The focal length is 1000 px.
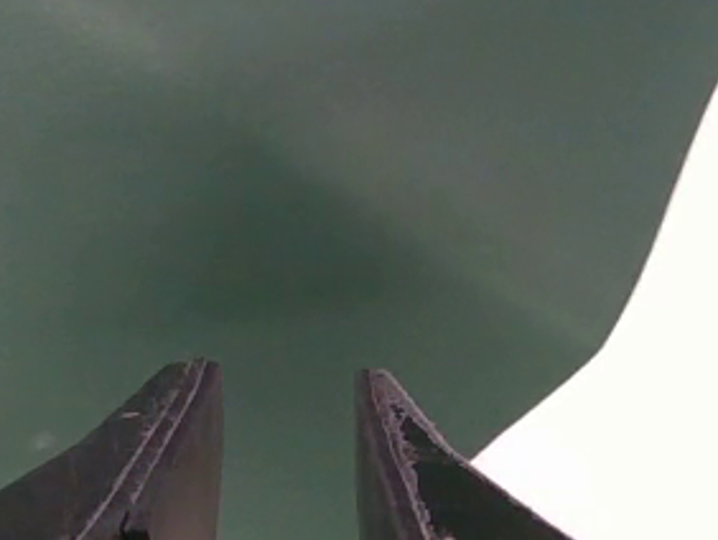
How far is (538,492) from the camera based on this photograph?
289mm

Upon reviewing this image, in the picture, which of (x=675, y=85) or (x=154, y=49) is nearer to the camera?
(x=154, y=49)

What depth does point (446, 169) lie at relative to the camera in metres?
0.261

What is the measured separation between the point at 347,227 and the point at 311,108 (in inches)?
1.26

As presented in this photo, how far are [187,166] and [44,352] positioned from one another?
5.9 cm

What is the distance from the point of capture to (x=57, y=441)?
25.4 cm

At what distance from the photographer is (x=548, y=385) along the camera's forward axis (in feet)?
0.925

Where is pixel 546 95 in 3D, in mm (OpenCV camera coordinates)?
(49, -46, 263)

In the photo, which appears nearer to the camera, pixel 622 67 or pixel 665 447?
pixel 622 67

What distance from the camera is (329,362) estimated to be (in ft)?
0.872

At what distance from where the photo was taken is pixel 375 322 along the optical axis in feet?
0.873

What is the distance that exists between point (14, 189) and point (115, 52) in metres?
0.041

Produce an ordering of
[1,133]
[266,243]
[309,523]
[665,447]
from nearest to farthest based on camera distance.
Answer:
[1,133] < [266,243] < [309,523] < [665,447]

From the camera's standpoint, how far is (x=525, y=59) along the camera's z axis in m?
0.259

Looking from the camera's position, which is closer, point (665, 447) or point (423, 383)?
point (423, 383)

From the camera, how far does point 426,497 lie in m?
0.092

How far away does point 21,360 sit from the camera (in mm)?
247

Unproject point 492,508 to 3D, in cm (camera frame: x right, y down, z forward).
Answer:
(1.2, 2.1, 9.0)

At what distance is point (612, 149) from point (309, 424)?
110 millimetres

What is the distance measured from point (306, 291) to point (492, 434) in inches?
2.70

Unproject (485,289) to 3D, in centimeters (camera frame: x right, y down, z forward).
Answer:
(3.4, 0.5, 27.1)

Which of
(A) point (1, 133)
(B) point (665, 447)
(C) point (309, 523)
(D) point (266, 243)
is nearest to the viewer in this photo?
(A) point (1, 133)
